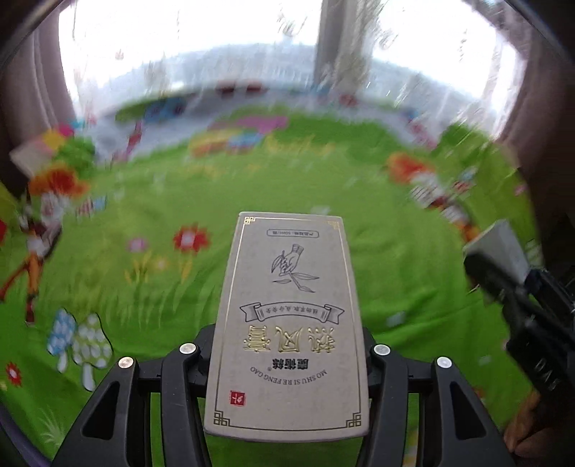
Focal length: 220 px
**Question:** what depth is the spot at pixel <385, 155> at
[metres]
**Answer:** Around 0.308 metres.

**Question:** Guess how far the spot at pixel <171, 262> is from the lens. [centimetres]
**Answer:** Close to 17.5 centimetres.

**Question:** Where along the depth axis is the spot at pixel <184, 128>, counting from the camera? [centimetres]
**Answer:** The spot at pixel <184, 128> sits about 34.2 centimetres away.

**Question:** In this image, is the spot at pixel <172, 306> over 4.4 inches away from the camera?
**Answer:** Yes

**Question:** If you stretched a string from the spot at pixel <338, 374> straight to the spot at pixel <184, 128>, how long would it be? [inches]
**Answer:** That's roughly 17.2 inches.

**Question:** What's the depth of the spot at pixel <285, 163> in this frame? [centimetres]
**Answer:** About 27.0 centimetres.

